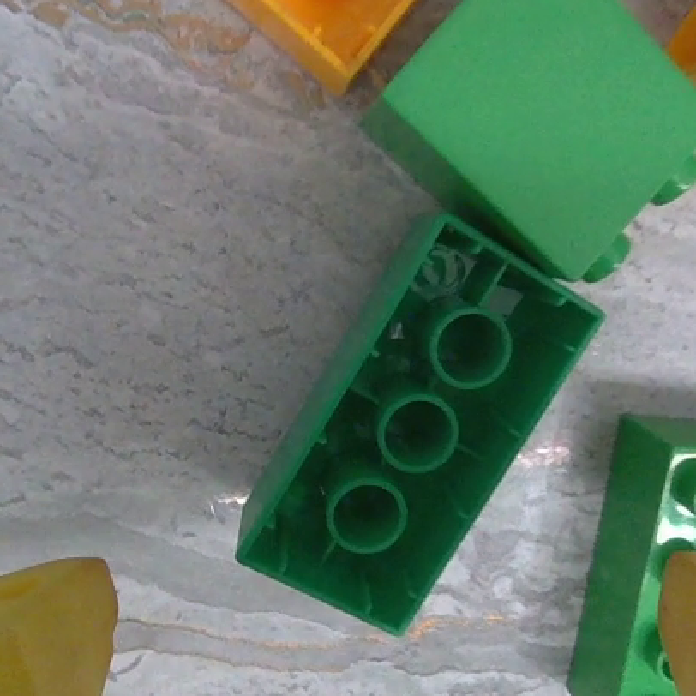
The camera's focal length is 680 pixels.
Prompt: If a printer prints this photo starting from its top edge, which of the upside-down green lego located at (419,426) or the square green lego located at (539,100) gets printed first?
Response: the square green lego

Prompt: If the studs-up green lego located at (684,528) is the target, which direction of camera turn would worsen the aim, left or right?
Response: left

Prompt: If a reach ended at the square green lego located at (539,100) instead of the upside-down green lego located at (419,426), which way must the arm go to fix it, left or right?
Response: left

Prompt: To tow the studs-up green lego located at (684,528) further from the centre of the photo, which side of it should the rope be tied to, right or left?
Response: right

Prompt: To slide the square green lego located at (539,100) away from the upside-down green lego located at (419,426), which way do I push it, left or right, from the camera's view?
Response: right

